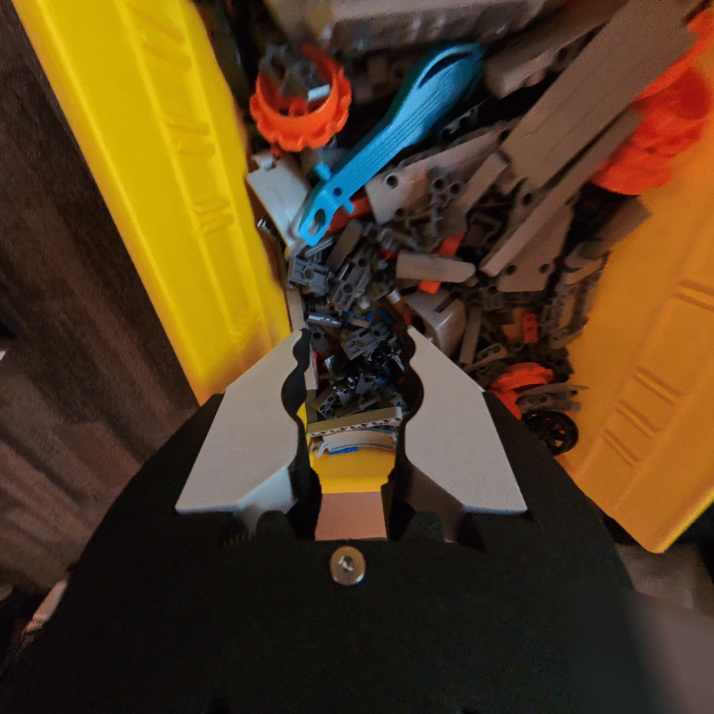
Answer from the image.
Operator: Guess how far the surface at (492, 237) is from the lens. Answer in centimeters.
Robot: about 15.4 centimeters
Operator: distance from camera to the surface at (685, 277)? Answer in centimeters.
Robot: about 13.2 centimeters
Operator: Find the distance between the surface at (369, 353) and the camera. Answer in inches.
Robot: about 7.6 inches
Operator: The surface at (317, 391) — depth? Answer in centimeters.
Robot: about 21.6 centimeters
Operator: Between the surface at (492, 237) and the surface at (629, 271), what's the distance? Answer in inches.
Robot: about 2.9 inches
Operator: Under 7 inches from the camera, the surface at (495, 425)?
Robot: yes
